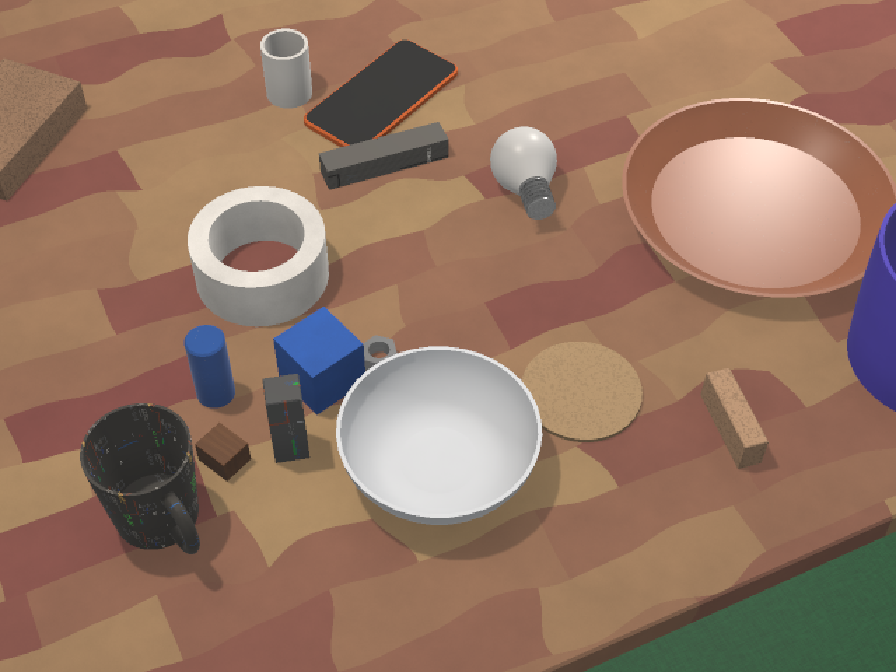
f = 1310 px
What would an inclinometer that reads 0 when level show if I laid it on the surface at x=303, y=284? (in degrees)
90
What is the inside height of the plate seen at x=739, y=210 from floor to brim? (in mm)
22
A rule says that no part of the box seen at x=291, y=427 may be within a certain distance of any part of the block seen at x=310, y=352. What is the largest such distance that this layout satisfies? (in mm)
17
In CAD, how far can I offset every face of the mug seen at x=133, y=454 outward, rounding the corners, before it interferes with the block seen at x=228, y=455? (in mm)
18
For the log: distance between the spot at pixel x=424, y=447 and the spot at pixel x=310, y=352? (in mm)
110
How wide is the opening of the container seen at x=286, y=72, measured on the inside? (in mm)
36
